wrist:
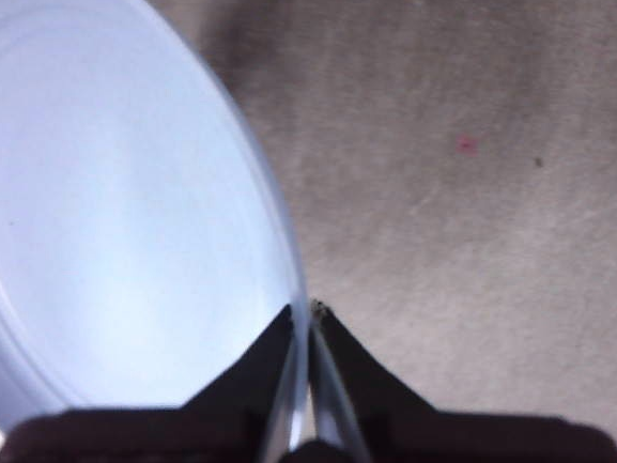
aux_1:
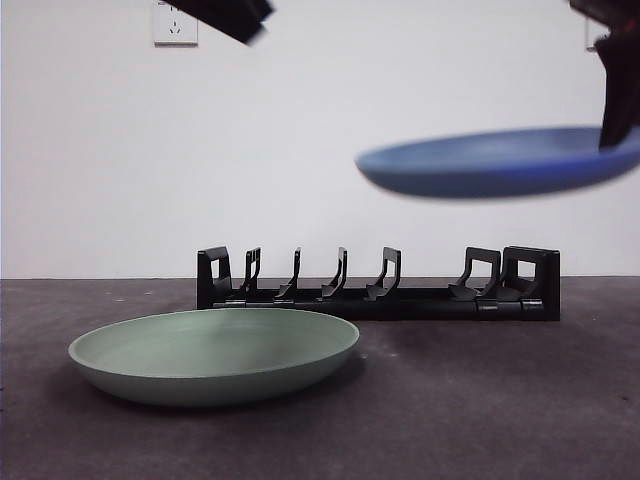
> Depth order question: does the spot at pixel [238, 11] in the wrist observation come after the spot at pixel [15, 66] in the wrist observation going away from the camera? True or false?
true
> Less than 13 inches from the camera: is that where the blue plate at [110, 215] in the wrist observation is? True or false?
true
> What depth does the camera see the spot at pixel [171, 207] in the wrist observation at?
About 5.8 inches.
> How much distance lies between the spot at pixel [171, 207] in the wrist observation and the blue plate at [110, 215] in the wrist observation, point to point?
Looks like 1.0 inches.
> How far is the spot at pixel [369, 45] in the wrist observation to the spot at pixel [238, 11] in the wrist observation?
~3.4 inches
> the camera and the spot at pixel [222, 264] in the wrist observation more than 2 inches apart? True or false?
true
